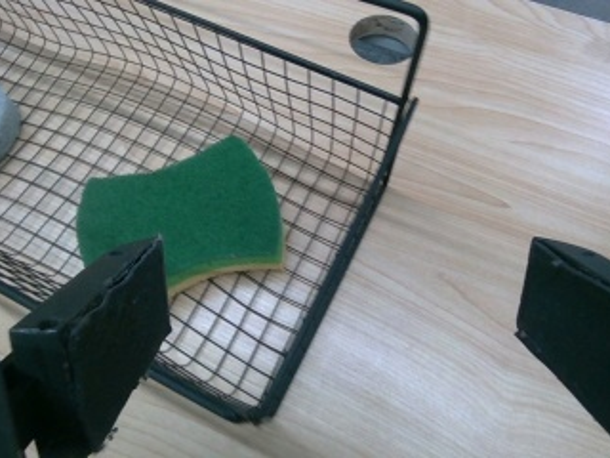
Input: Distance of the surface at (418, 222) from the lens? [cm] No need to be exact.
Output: around 24cm
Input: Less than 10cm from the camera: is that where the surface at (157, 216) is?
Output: no
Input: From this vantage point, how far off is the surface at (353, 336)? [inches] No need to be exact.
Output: around 8in
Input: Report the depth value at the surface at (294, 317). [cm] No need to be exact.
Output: around 22cm
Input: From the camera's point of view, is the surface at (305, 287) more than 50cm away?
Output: no
